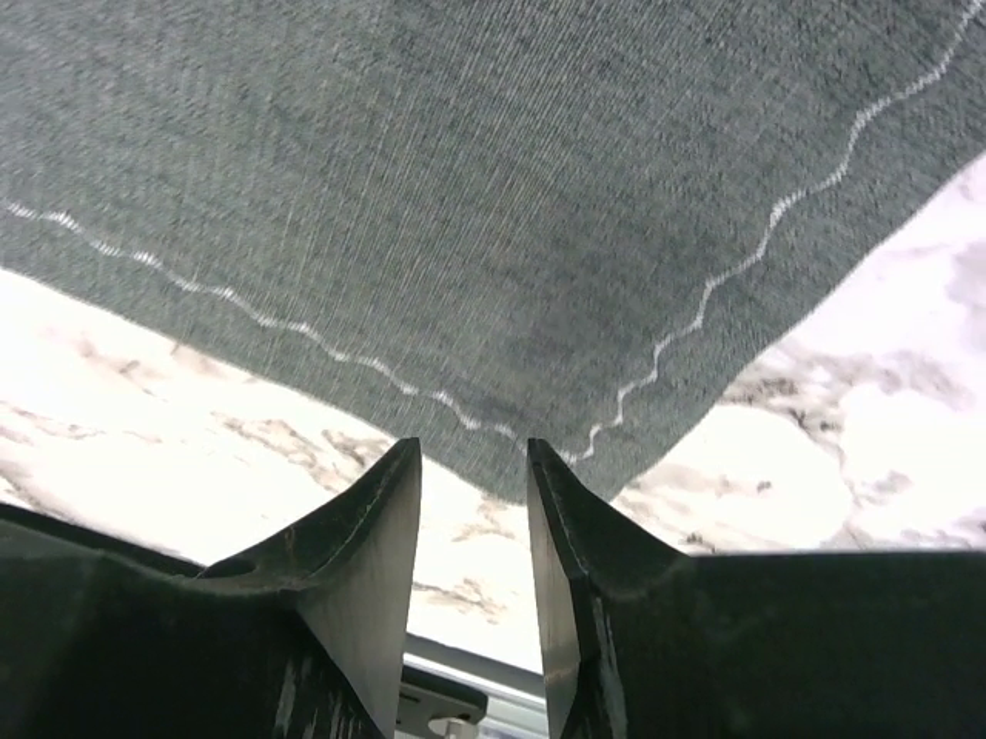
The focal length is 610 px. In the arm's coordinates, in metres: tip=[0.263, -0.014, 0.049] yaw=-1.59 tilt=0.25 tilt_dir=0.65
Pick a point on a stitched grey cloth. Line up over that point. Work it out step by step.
Stitched grey cloth: at (490, 199)
Going straight down, the gripper lands at: (494, 364)
Offset right in the image ≈ 0.000 m
Offset up in the image ≈ 0.051 m
Image right, in the arm's axes = (cos(yaw), sin(yaw)) = (cos(-1.59), sin(-1.59)) = (-0.019, -1.000)
Image up, in the arm's axes = (-sin(yaw), cos(yaw)) = (1.000, -0.019)
Move = offset right × image right + offset up × image up = 0.000 × (-0.019, -1.000) + 0.051 × (1.000, -0.019) = (0.051, -0.001) m
New position = tip + move = (0.263, -0.014) + (0.051, -0.001) = (0.314, -0.015) m
Length of the move = √(0.051² + (-0.001)²) = 0.051 m
Lined up already (within 0.02 m)? 0.051 ≥ 0.02, so no
